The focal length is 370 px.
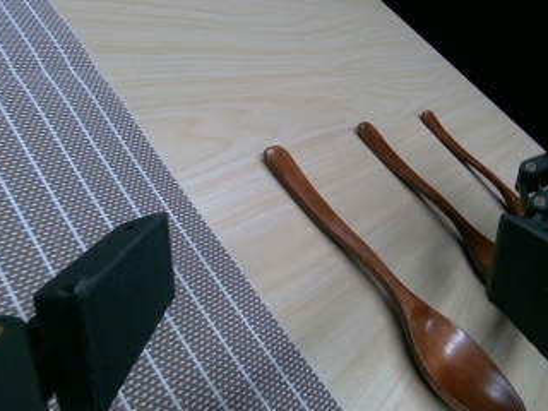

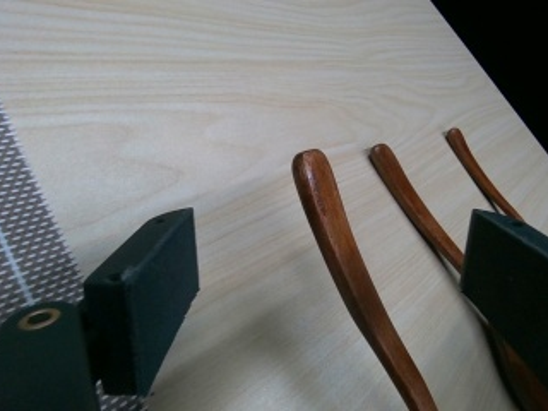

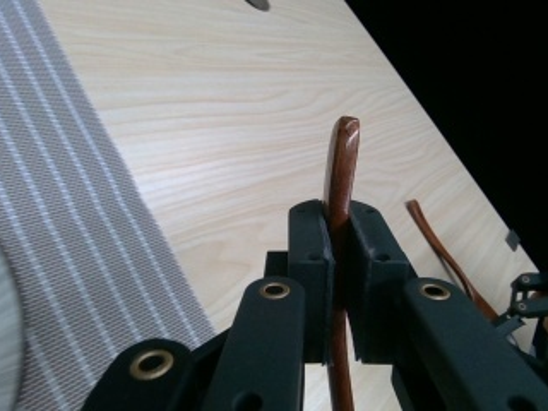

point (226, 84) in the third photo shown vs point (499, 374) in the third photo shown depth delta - 28.0 centimetres
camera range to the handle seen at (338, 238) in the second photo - 10.8 centimetres
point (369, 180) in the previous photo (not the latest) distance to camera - 20.2 centimetres
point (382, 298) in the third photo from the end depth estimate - 19.3 centimetres
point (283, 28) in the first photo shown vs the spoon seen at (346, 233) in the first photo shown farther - point (283, 28) in the first photo shown
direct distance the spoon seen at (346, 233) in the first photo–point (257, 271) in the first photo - 5.7 centimetres
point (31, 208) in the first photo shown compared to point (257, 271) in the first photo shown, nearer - point (31, 208) in the first photo shown
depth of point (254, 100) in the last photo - 33.9 centimetres
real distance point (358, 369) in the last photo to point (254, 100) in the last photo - 23.9 centimetres
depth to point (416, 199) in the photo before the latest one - 20.5 centimetres
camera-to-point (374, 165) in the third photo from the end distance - 27.0 centimetres
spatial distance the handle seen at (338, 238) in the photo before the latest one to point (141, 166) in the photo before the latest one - 7.4 centimetres
